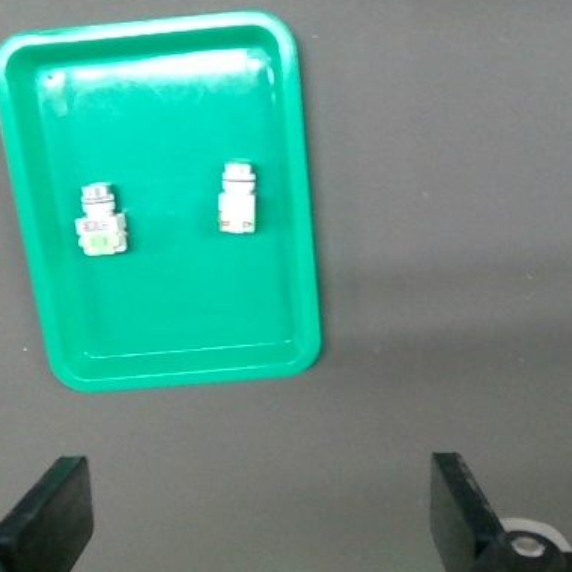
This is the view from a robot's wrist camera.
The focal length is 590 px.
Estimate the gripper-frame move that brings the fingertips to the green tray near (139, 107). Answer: Left 13.7 centimetres, then up 18.0 centimetres, then forward 38.5 centimetres.
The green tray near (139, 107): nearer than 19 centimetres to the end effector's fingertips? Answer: Nope.
